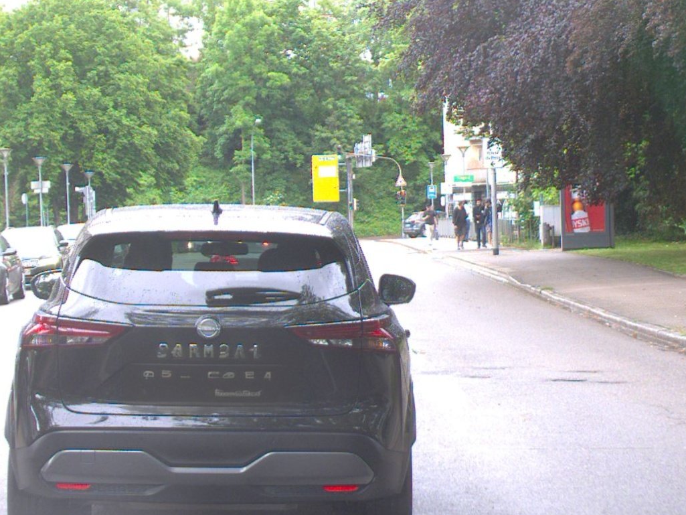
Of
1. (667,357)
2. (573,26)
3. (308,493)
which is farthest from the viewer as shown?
(573,26)

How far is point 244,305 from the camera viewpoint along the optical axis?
9.55 metres

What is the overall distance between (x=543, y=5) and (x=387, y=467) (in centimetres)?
4154

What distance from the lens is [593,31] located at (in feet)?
149

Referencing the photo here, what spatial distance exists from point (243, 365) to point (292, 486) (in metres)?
0.53

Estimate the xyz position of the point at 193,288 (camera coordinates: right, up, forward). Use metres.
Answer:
(-0.62, -0.13, 9.48)

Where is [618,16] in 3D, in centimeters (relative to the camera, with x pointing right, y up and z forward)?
(508, 440, 4222)

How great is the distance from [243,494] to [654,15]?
114 feet

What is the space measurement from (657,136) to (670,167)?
2.98ft

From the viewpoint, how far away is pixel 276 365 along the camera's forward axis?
30.7ft

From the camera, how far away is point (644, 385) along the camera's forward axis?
20720 mm

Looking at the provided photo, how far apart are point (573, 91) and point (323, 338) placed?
123 ft

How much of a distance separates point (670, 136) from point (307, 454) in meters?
52.1

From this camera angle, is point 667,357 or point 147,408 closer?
point 147,408

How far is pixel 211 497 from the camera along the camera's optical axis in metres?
9.49

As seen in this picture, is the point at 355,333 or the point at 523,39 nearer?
the point at 355,333

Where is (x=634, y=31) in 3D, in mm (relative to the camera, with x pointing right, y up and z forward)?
(5404, 4152, 42555)

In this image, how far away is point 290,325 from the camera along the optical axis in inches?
373

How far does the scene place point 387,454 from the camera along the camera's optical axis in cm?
951

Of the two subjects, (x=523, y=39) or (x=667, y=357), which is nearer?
(x=667, y=357)

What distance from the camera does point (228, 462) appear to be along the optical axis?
30.9 feet

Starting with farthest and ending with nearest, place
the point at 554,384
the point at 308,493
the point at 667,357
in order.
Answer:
the point at 667,357, the point at 554,384, the point at 308,493

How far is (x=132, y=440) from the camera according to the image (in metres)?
9.43
